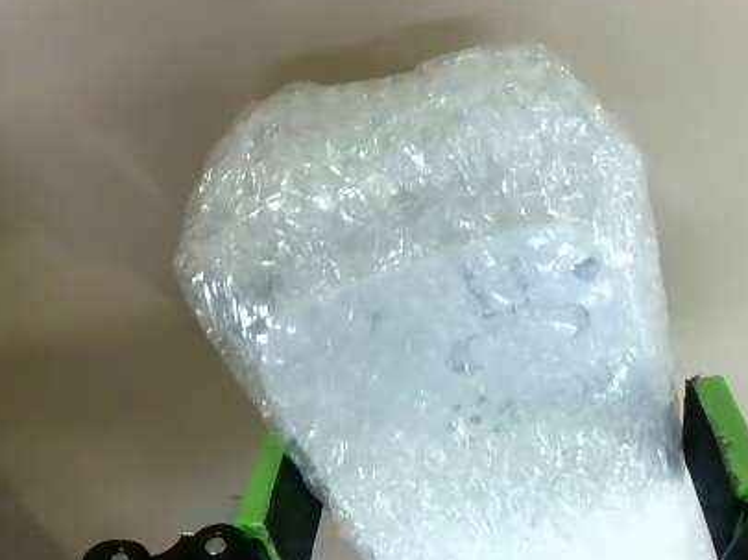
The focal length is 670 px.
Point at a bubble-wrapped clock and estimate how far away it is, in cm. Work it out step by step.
Position in the image: (455, 344)
Endpoints: (254, 399), (666, 320)
Span in the image = √((666 − 254)² + (399 − 320)²) = 420 px
Actual span ≈ 7.8 cm
Distance = focal length × actual span / span in the image = 670 × 7.8 / 420 = 12.4 cm
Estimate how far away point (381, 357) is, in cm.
11.3
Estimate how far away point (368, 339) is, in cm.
11.2
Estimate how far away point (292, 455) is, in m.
0.122
